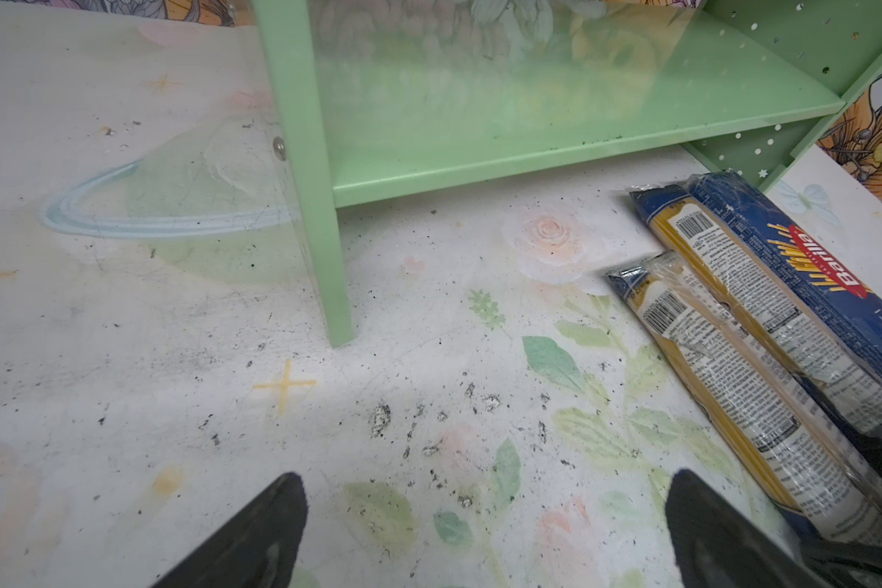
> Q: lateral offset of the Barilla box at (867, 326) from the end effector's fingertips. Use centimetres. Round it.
Right: 33 centimetres
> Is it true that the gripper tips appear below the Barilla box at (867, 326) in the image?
Yes
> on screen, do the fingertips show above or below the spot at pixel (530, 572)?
Above
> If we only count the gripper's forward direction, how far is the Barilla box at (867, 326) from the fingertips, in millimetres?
203 millimetres
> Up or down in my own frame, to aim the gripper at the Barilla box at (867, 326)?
Down
